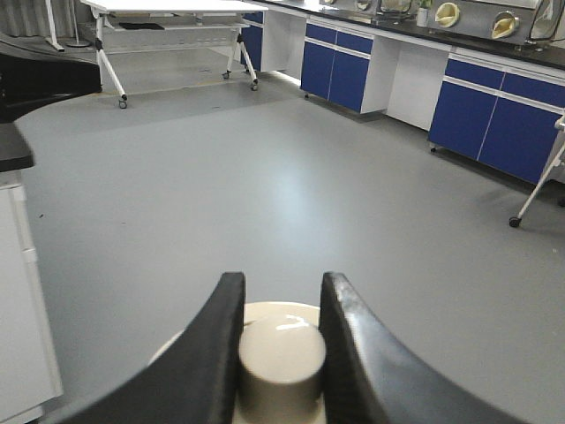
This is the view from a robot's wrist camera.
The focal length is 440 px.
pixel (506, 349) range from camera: 153cm
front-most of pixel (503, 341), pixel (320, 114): Pixel (503, 341)
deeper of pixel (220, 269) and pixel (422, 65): Pixel (422, 65)
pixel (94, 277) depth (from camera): 168cm
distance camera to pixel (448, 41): 281cm
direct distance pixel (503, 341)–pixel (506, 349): 4cm
